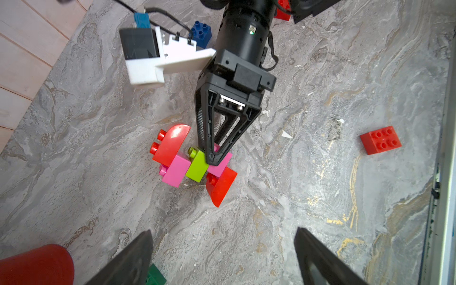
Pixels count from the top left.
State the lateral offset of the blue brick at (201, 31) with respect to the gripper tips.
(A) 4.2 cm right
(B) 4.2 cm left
B
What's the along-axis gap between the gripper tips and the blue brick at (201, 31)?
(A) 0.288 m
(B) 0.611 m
A
